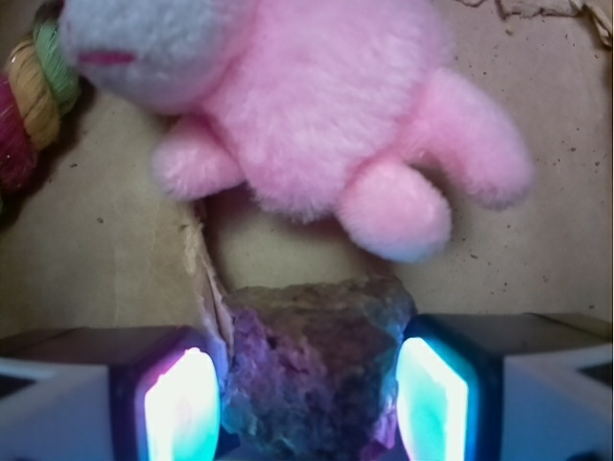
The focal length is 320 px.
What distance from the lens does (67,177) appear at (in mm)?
62

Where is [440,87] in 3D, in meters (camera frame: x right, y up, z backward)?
(0.021, 0.020, -0.042)

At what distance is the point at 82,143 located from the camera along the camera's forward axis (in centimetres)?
6.2

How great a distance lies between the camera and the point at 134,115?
0.061 metres

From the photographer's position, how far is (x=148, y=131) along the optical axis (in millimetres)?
61

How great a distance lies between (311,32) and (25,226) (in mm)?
68

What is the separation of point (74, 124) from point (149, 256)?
31 mm

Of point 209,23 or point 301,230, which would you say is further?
point 301,230

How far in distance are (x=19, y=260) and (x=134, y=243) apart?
0.027 meters

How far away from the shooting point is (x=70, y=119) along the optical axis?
6.1 centimetres

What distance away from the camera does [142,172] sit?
6.1 centimetres

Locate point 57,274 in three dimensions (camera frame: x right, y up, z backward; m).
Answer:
(-0.049, -0.008, -0.063)

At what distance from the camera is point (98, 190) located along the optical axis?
6.2cm

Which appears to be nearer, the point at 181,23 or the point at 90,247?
the point at 181,23

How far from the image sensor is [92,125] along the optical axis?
6.1 centimetres

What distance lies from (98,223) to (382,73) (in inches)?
2.30

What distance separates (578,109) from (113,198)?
0.295ft

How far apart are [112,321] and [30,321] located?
20mm

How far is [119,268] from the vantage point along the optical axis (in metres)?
0.062

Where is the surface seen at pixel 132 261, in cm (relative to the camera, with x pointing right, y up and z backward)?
(-3.1, -0.5, -6.2)

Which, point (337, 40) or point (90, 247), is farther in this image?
point (90, 247)
